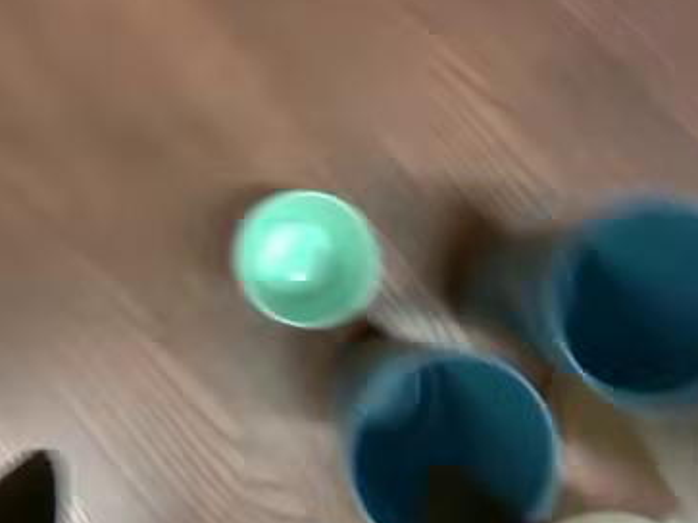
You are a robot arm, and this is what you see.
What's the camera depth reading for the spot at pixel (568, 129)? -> About 46.5cm
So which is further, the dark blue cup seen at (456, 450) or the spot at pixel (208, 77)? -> The spot at pixel (208, 77)
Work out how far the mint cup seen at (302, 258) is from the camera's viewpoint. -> About 39.4cm
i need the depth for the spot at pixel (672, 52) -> About 47.7cm
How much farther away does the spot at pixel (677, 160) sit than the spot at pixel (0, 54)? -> About 7.8cm
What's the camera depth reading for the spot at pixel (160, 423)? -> About 41.6cm
